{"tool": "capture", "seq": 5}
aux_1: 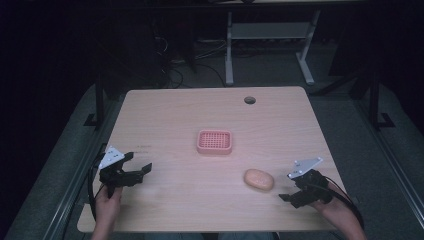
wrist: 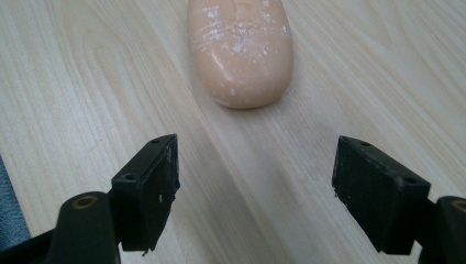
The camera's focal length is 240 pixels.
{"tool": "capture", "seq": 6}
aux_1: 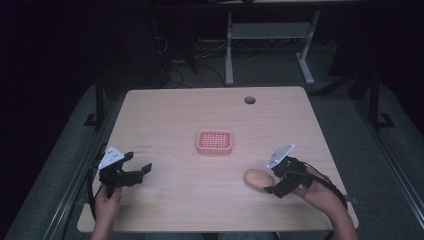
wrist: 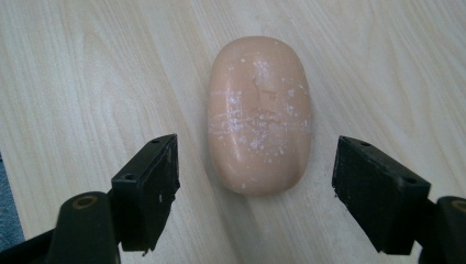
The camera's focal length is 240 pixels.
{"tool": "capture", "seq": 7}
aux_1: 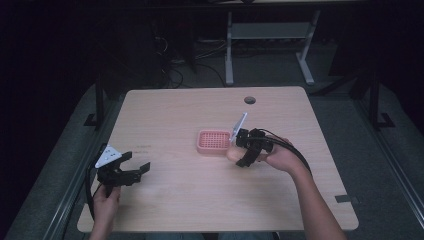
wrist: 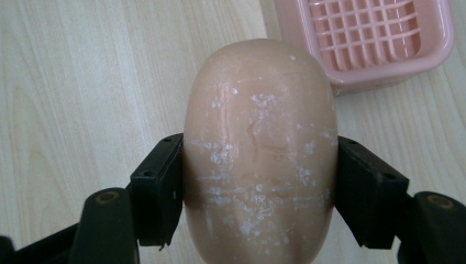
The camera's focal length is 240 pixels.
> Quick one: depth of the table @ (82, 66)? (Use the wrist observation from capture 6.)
15.2 cm
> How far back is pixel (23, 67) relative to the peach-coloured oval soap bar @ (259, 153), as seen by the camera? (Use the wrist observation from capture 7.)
9.0 cm
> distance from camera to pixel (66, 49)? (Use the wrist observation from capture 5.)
15.0 cm
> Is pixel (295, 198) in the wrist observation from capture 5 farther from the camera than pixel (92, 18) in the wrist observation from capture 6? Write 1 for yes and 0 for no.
0
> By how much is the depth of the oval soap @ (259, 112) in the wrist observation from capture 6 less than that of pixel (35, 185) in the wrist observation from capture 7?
3.1 cm
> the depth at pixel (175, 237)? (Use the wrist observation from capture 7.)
15.8 cm
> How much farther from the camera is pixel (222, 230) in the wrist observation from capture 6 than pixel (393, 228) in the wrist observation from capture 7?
7.4 cm
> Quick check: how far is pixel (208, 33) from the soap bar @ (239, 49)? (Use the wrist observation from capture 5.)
2.0 cm
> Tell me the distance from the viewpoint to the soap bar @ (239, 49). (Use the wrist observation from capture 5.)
12.3 cm
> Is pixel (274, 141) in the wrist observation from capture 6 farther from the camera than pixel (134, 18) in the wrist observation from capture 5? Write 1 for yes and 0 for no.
0
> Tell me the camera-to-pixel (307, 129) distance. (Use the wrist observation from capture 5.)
14.3 cm
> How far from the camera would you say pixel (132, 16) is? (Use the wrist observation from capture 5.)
15.8 cm
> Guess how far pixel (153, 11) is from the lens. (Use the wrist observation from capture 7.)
16.3 cm
